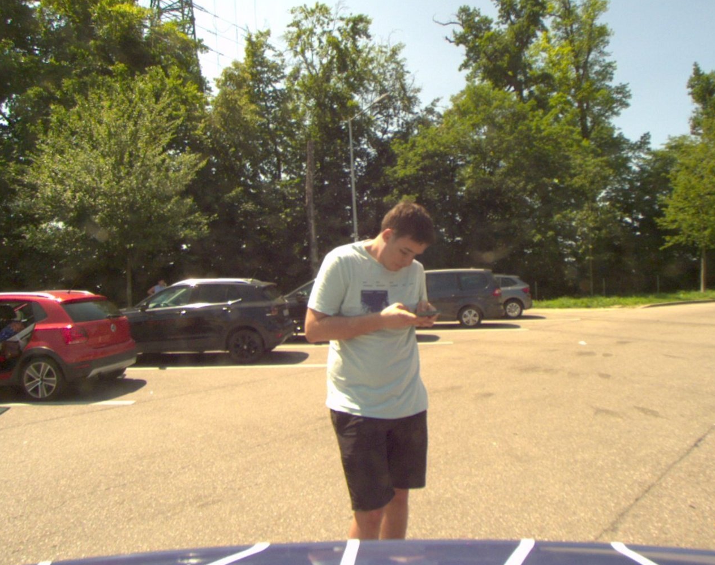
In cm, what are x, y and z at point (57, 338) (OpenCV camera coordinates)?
(-399, 75, 682)

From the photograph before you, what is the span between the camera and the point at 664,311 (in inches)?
770

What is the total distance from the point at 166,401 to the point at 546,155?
2829cm

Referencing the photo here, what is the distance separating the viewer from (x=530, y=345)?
11614mm

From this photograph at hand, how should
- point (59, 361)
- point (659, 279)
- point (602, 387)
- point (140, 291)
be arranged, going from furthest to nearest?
point (659, 279) > point (140, 291) > point (602, 387) > point (59, 361)

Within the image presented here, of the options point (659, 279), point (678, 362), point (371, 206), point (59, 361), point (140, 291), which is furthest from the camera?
point (659, 279)

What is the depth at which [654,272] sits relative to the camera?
3523 centimetres

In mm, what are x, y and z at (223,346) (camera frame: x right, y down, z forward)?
(-2480, 1173, 9471)

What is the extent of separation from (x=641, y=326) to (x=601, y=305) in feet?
23.2

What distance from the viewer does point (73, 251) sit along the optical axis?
19.3 meters

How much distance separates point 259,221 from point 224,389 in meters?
15.4

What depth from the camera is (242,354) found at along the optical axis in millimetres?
9208

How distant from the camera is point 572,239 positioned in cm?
2885

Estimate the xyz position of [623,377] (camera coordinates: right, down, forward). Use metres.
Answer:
(4.07, 1.46, 7.90)

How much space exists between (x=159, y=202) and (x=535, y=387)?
48.2 ft

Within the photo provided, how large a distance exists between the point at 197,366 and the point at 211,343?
1074 mm

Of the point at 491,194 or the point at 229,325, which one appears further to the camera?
the point at 491,194

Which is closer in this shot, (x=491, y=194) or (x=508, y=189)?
(x=508, y=189)

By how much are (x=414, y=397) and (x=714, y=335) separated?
523 inches

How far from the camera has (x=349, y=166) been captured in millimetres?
28634

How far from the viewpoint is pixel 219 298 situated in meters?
11.0

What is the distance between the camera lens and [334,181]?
30356 mm

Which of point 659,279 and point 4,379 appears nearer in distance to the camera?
point 4,379
